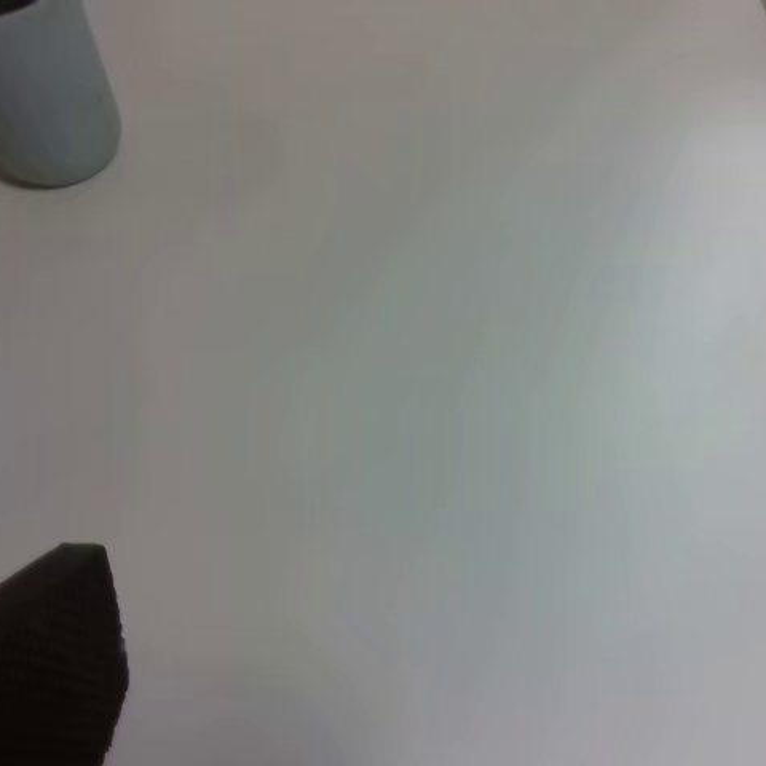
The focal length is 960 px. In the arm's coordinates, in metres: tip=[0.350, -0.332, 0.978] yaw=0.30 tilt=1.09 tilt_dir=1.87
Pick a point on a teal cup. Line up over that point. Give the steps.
Teal cup: pixel (45, 98)
Spot straight below the gripper: below the picture
Gap right in the picture ~ -0.186 m
Gap up in the picture ~ 0.290 m
Picture right, in the arm's axes = (cos(yaw), sin(yaw)) = (cos(0.30), sin(0.30)) = (0.955, 0.296)
Picture up, in the arm's axes = (-sin(yaw), cos(yaw)) = (-0.296, 0.955)
Move = gap right * picture right + gap up * picture up = -0.186 * (0.955, 0.296) + 0.290 * (-0.296, 0.955) = (-0.263, 0.222) m
New position = tip + move = (0.350, -0.332) + (-0.263, 0.222) = (0.087, -0.110) m
Distance to move = sqrt((-0.263)**2 + 0.222**2) = 0.344 m
Lined up before moving (within 0.02 m)? 0.344 >= 0.02, so no
